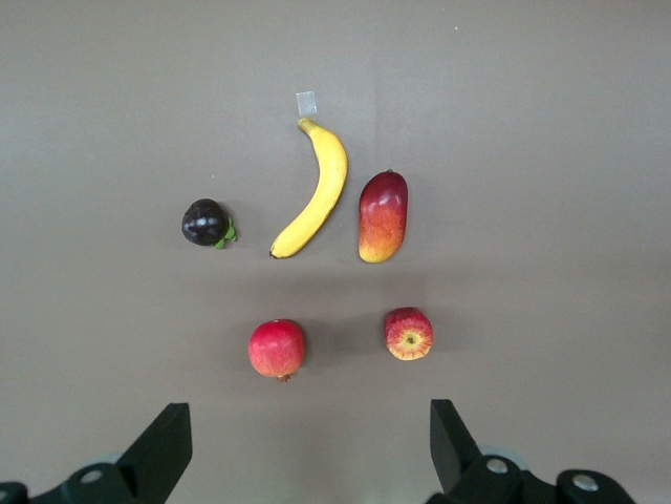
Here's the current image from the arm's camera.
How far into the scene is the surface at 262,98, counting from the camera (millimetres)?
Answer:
541
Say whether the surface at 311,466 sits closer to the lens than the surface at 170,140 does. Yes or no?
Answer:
No.
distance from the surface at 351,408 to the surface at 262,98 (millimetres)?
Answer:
468
